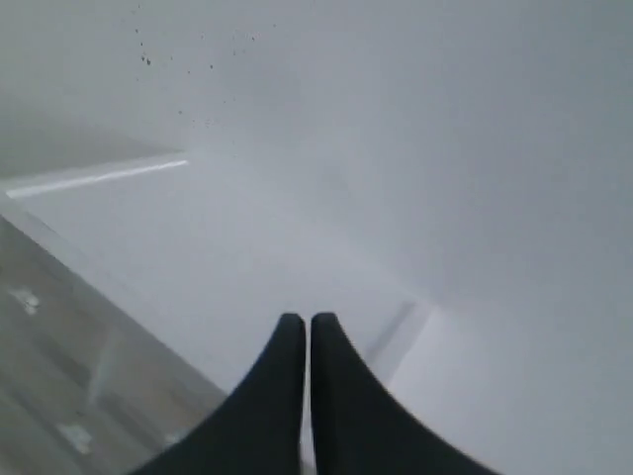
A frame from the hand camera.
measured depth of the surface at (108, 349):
0.34 m
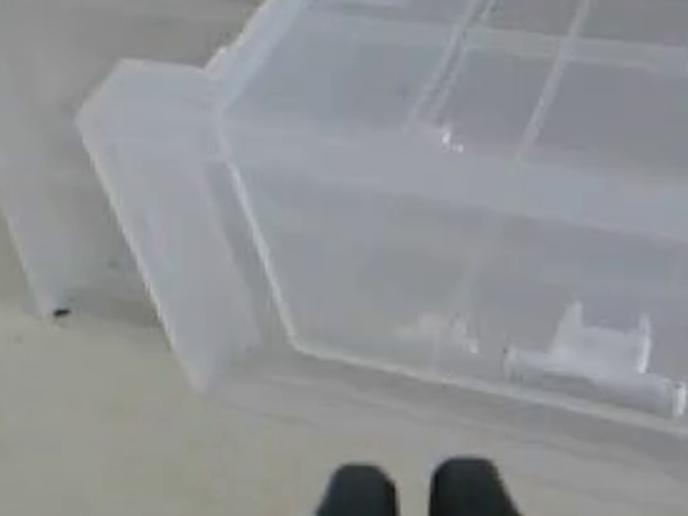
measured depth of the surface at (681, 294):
0.37 m
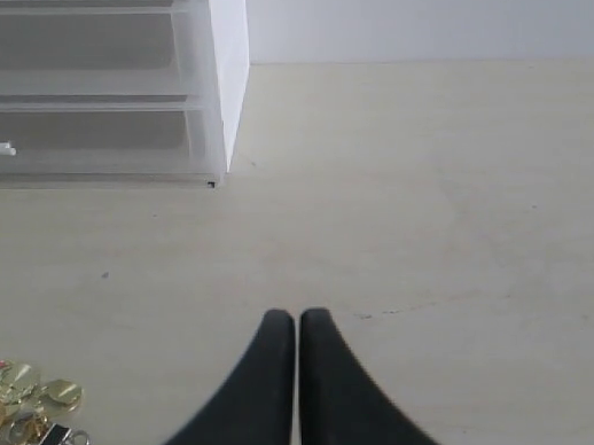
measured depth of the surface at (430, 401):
0.30 m
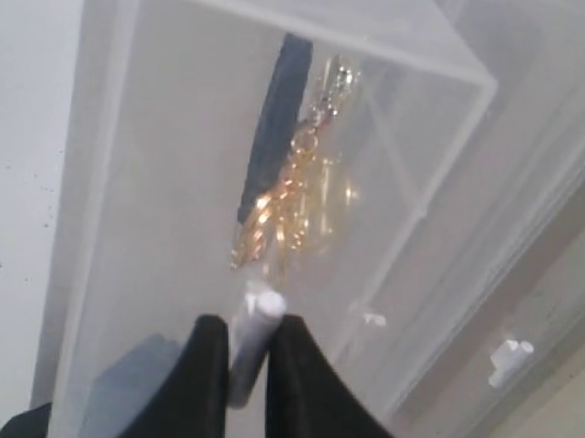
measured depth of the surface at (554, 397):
0.31 m
